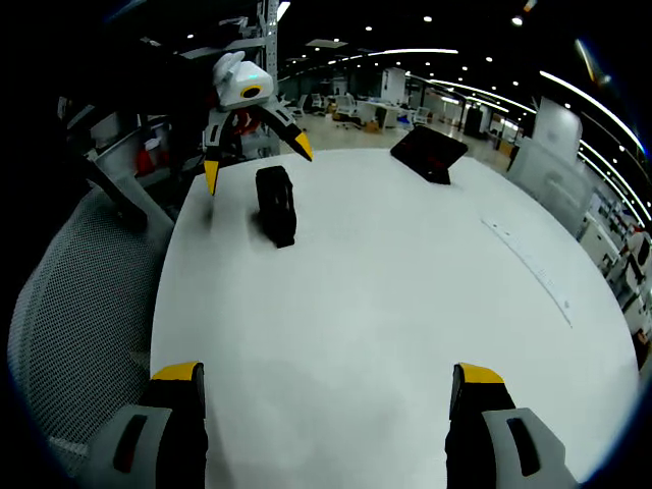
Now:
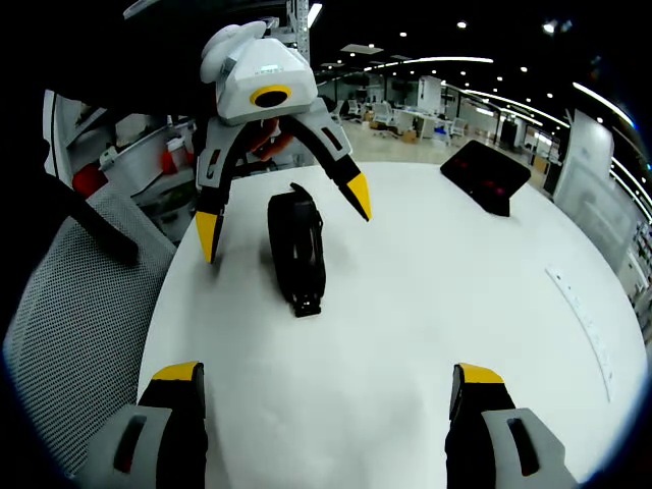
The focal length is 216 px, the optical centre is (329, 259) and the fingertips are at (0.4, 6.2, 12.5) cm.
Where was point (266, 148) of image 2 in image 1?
[243, 130]
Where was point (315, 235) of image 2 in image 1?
[288, 191]
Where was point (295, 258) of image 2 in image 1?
[277, 203]
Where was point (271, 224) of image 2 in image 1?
[258, 183]
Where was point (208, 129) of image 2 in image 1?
[209, 114]
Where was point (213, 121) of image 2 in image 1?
[213, 110]
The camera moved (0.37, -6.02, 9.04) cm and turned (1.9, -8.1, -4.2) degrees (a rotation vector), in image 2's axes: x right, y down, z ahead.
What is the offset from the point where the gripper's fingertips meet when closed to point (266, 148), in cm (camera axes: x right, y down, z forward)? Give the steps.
In image 1: (243, 130)
Lens distortion: too large to triangulate
Depth by eye ≈ 19.9 cm
Right of the camera ≈ -6.7 cm
Down from the camera ≈ -11.7 cm
From the fingertips = (right, down, depth) - fingertips = (-6.7, -11.7, 19.9) - (0.4, 6.2, 12.5) = (-7.1, -17.9, 7.4) cm
Is that point where the fingertips would close? no
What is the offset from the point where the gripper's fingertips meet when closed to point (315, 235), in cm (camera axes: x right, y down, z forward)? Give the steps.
In image 1: (288, 191)
Lens distortion: too large to triangulate
Depth by eye ≈ 18.0 cm
Right of the camera = (x - centre x) · depth / focal length = (315 - 329) · 18.0 / 216 = -1.2 cm
Down from the camera = (y - centre y) · depth / focal length = (235 - 259) · 18.0 / 216 = -2.0 cm
From the fingertips = (right, down, depth) - fingertips = (-1.2, -2.0, 18.0) - (0.4, 6.2, 12.5) = (-1.6, -8.2, 5.5) cm
Is that point where the fingertips would close? no
